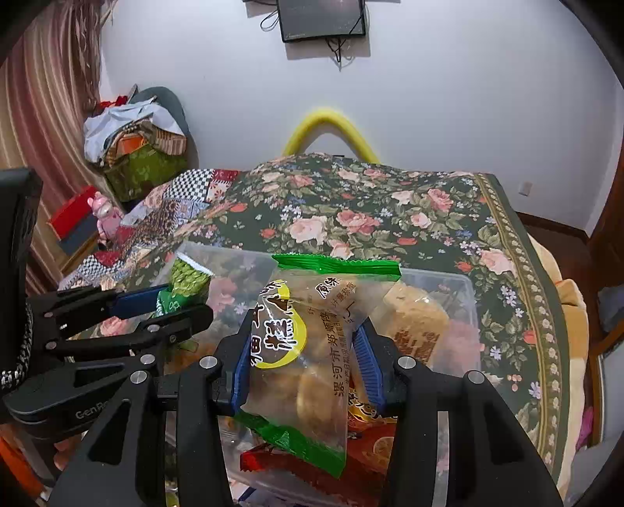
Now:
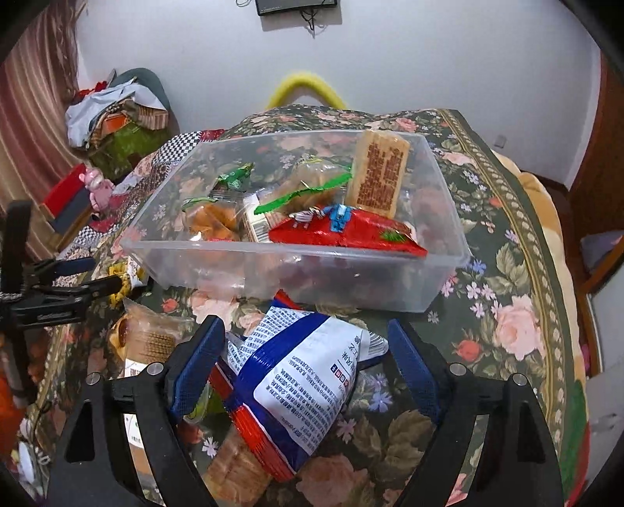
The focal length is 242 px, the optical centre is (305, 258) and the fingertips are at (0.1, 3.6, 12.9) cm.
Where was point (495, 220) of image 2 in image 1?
[523, 369]
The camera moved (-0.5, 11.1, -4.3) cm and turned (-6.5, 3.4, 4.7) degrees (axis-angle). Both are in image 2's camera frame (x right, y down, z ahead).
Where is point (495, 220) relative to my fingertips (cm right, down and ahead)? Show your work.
Match in image 1: (523, 369)
Lens distortion: too large to triangulate
Depth by eye: about 20.1 cm
Right of the camera: about 20.8 cm
Down from the camera: about -4.2 cm
From the fingertips = (right, down, depth) - fingertips = (20.8, -4.2, 20.1) - (0.1, 3.6, 12.9) = (20.7, -7.8, 7.2) cm
Between the fingers? no
